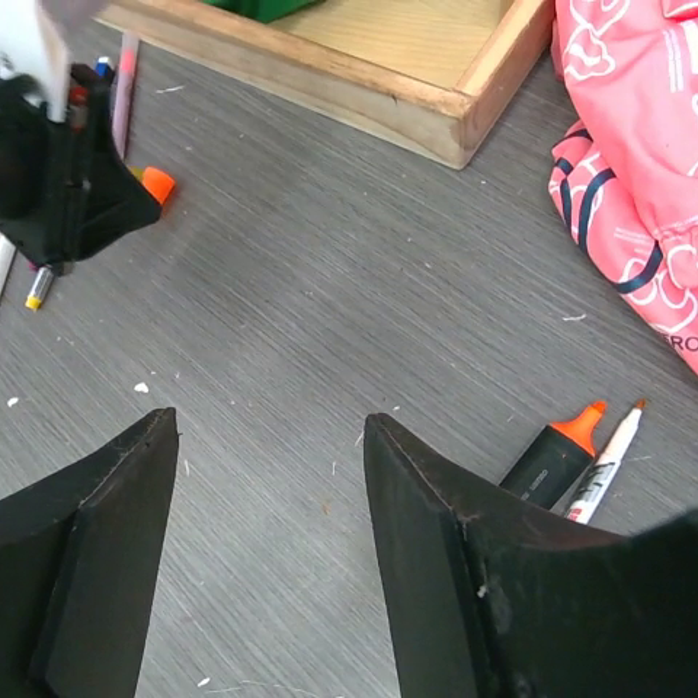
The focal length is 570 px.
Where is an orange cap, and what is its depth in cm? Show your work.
Position in the image: (578, 429)
Edge pixels: (572, 439), (599, 401)
Size in pixels = √((599 − 572)² + (439 − 401)²) = 47 px
Real size ≈ 2.5 cm
Depth = focal length × real size ÷ size in pixels = 570 × 2.5 ÷ 47 = 30.3 cm
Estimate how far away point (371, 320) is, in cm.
35.5
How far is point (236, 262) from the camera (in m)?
0.393
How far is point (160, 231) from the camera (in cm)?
41.8
